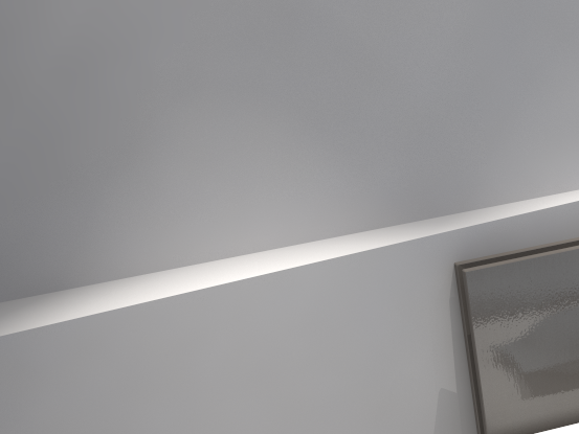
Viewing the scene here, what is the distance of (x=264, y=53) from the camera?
2.11 m

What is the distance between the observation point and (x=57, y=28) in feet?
6.71

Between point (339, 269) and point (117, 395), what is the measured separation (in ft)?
1.79

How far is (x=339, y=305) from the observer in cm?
209

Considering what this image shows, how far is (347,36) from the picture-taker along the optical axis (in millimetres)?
2133

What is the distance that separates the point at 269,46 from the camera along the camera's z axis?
2.11m

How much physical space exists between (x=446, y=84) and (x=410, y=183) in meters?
0.25

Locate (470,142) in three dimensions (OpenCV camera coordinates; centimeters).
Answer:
(44, -18, 223)

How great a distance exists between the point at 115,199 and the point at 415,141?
71 cm

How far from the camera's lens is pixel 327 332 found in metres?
2.09

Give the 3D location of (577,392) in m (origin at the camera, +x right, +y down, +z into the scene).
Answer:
(0.68, 0.41, 2.15)

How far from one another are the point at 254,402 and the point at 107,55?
0.83 m

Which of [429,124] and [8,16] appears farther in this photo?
[429,124]

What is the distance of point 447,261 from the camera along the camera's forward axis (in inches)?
84.1

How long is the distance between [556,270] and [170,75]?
0.98m

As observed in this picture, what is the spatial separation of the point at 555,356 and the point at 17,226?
4.13ft

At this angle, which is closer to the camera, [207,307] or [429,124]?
[207,307]

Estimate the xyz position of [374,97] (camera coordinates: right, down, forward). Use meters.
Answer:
(0.20, -0.28, 2.17)

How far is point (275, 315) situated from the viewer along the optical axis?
6.73ft

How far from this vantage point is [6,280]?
2.14m

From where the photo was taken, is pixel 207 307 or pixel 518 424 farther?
pixel 518 424
